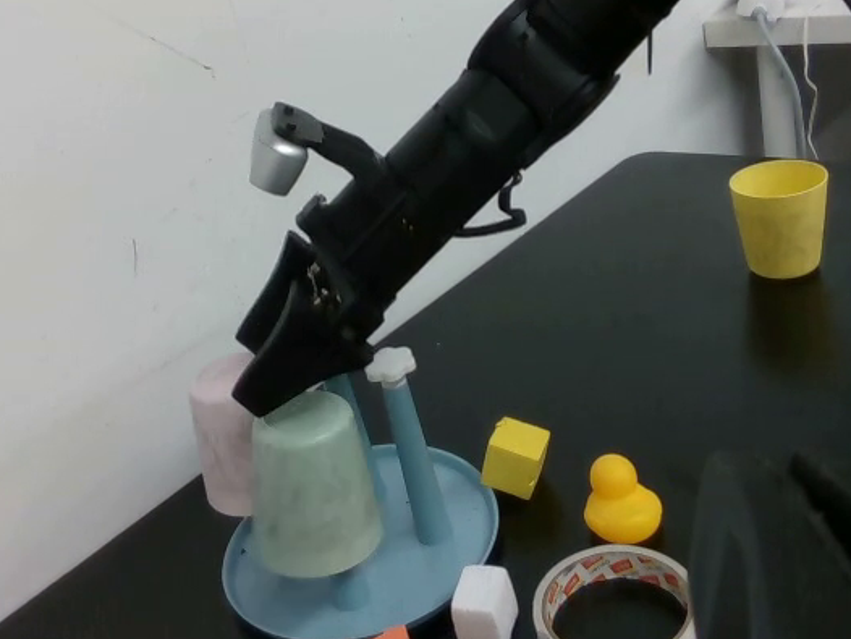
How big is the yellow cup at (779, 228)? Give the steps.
Actual size ≈ 10.8 cm
Edges: (779, 160), (779, 279)
Apparent size = 279 - 160 = 119 px
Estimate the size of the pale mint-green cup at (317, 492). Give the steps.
Actual size ≈ 10.1 cm
Edges: (317, 392), (317, 576)
Apparent size = 576 - 392 = 184 px
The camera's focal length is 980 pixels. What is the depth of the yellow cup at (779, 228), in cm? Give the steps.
Distance = focal length · actual size / apparent size = 980 · 10.8 / 119 = 88.9 cm
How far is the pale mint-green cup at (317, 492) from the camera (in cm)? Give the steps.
Distance = focal length · actual size / apparent size = 980 · 10.1 / 184 = 53.8 cm
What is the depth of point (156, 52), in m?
0.719
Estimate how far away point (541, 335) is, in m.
0.870
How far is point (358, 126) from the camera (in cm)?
88.1
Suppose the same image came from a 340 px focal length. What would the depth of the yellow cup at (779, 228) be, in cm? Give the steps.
Distance = focal length · actual size / apparent size = 340 · 10.8 / 119 = 30.9 cm
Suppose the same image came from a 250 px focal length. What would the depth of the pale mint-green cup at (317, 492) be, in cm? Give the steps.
Distance = focal length · actual size / apparent size = 250 · 10.1 / 184 = 13.7 cm
